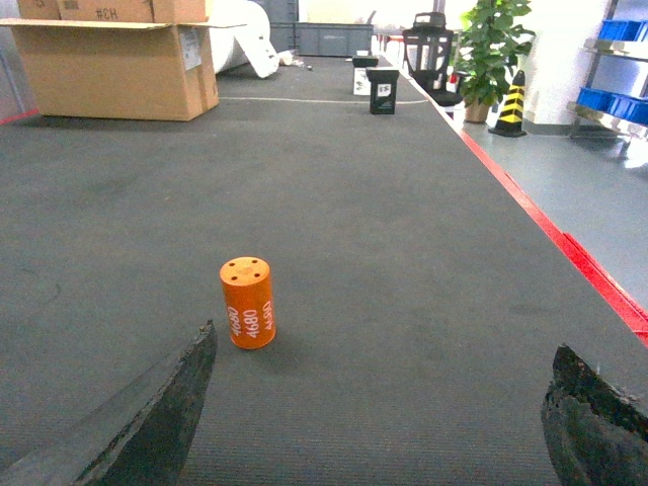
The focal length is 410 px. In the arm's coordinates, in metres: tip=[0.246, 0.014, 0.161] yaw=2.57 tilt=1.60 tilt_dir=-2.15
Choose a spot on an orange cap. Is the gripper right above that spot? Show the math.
Orange cap: pixel (248, 304)
Going straight down, the gripper lands: below the image
Offset right in the image ≈ -0.084 m
Offset up in the image ≈ 0.222 m
Image right, in the arm's axes = (cos(yaw), sin(yaw)) = (cos(2.57), sin(2.57)) = (-0.841, 0.541)
Image up, in the arm's axes = (-sin(yaw), cos(yaw)) = (-0.541, -0.841)
Move = offset right × image right + offset up × image up = -0.084 × (-0.841, 0.541) + 0.222 × (-0.541, -0.841) = (-0.049, -0.232) m
Goal = tip + move = (0.246, 0.014) + (-0.049, -0.232) = (0.197, -0.218) m
Length of the move = √((-0.049)² + (-0.232)²) = 0.237 m
Lined up (within 0.02 m)? 0.237 ≥ 0.02, so no
